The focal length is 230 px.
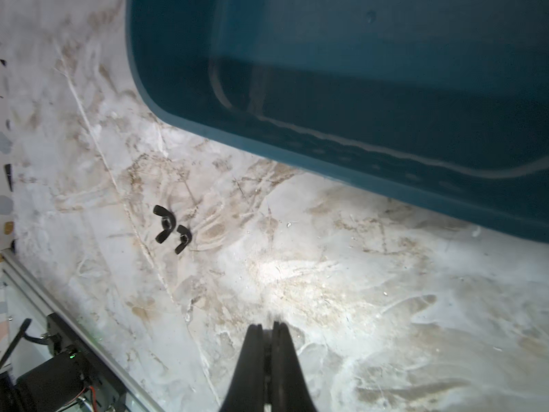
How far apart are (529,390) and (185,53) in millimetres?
270

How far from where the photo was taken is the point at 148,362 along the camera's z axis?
27.4cm

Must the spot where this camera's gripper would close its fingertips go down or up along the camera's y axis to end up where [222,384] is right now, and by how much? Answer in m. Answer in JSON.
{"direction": "down", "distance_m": 0.111}

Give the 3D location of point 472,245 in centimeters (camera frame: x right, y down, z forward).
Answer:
(10.6, 2.0, 12.7)

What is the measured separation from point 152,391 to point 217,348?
0.458 feet

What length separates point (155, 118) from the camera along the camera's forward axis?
0.715 ft

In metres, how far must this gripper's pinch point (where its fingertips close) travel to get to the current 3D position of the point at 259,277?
0.09

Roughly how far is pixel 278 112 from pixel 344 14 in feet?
0.21

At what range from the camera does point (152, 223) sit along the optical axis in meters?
0.24

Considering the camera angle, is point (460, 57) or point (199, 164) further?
point (199, 164)

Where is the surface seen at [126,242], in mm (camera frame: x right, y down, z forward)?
(-172, 40, 264)

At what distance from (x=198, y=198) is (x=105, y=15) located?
20.8cm

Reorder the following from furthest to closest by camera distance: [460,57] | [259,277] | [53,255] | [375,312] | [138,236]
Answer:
[53,255] > [138,236] > [259,277] > [375,312] > [460,57]

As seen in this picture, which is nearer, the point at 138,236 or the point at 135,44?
the point at 135,44

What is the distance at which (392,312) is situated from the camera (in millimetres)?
149

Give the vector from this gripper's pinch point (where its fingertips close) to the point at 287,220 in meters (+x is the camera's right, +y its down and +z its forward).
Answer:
(0.011, -0.040, 0.077)

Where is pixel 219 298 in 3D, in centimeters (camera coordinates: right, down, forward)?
(-5.0, 7.9, 21.1)

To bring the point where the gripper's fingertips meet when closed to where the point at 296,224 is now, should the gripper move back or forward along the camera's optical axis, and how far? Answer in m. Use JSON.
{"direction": "forward", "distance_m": 0.074}

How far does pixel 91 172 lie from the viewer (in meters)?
0.28

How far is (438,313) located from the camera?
138mm

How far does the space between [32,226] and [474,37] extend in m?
0.58

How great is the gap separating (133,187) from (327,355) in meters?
0.24

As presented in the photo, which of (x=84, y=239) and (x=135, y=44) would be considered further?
(x=84, y=239)

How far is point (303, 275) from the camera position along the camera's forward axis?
0.17 meters

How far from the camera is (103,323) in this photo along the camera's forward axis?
311 mm

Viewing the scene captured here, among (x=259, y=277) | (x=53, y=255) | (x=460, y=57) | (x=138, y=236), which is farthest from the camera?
(x=53, y=255)

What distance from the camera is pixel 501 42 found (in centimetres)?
11.0
